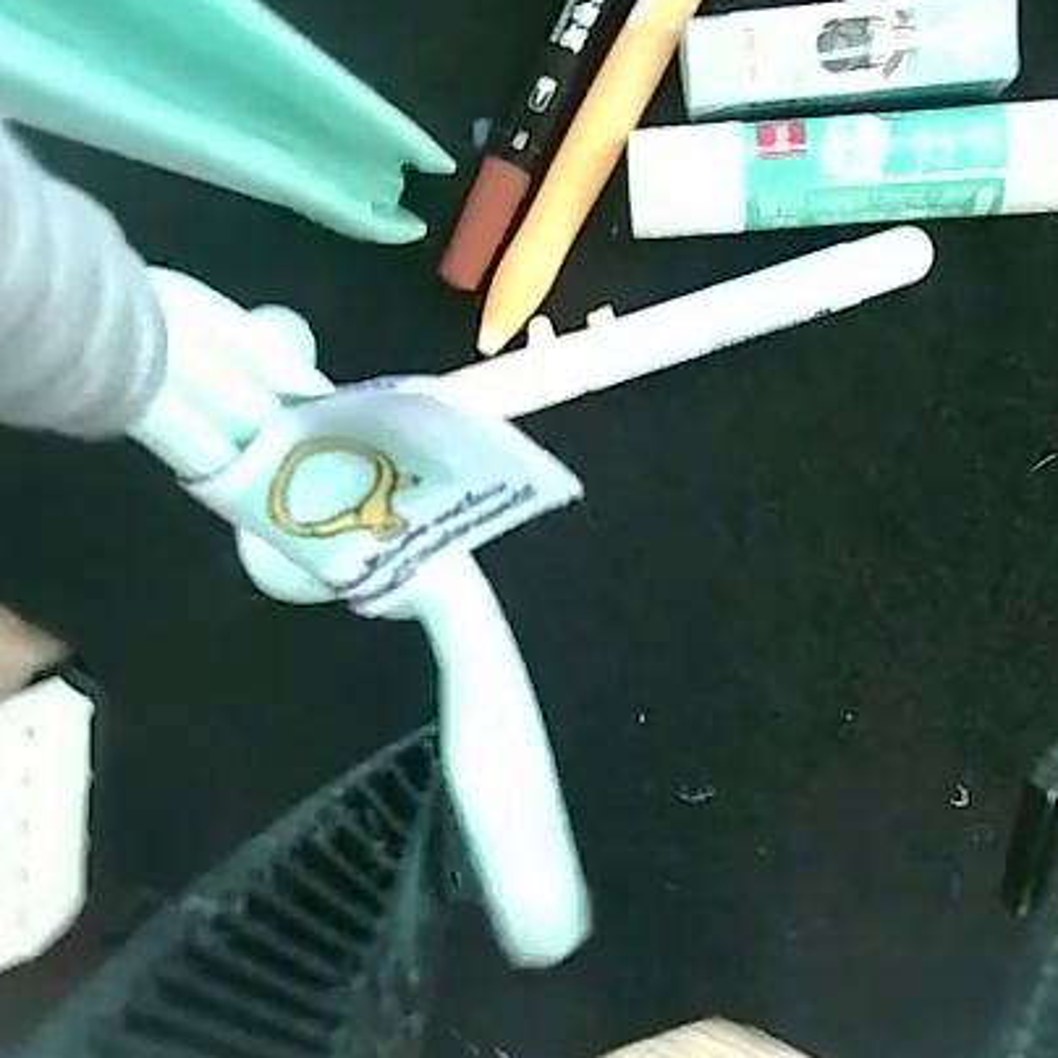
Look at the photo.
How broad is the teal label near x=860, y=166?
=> 0.8 in
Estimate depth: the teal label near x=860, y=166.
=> 9.1 in
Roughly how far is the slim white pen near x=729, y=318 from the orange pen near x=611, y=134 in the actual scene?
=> 1.8 in
